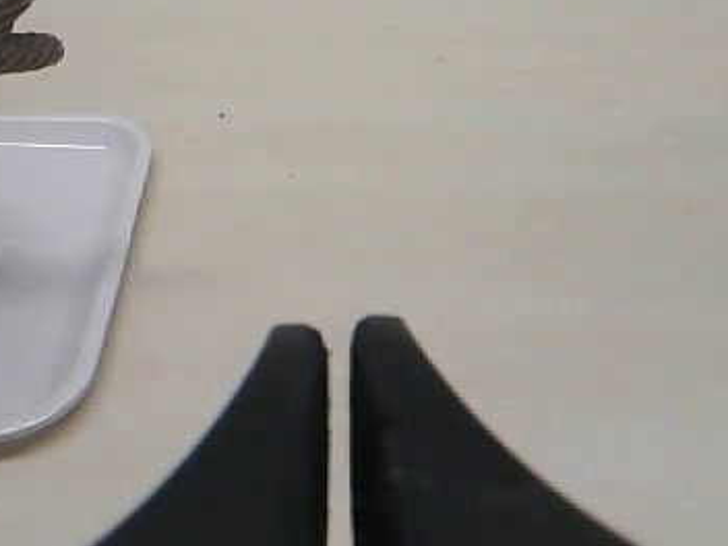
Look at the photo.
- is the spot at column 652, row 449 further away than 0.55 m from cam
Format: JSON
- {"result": false}
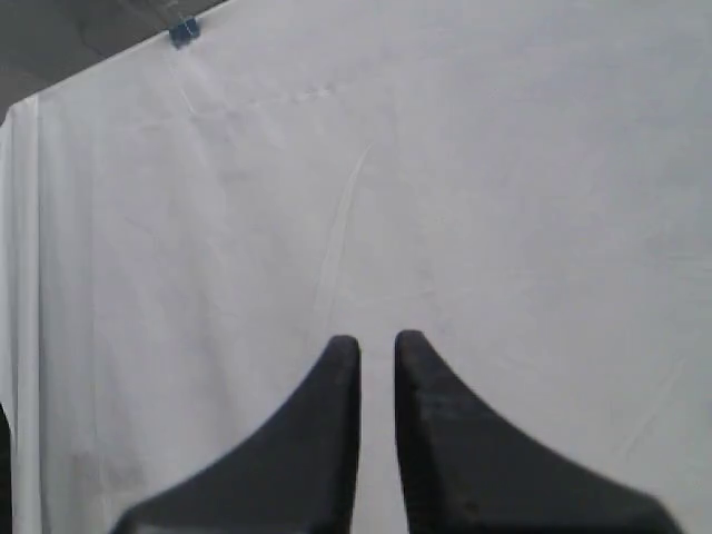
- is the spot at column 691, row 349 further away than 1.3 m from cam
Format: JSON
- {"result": false}
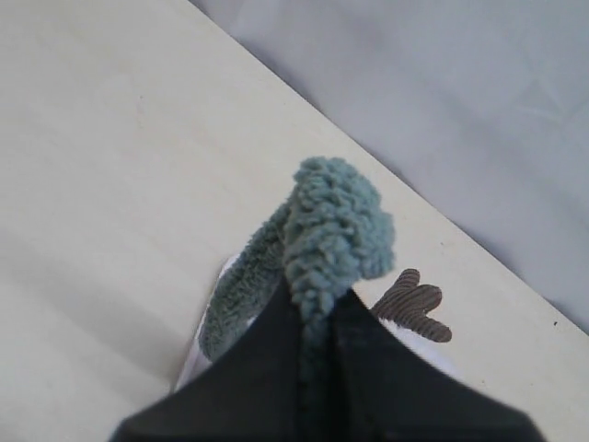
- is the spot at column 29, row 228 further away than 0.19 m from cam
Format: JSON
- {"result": true}
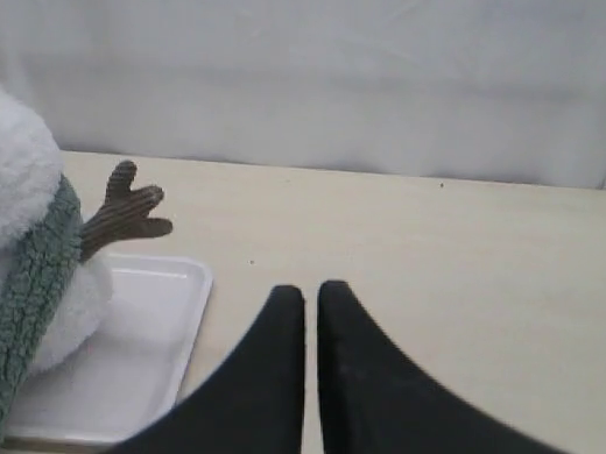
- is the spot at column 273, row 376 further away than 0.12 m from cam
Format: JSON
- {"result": false}
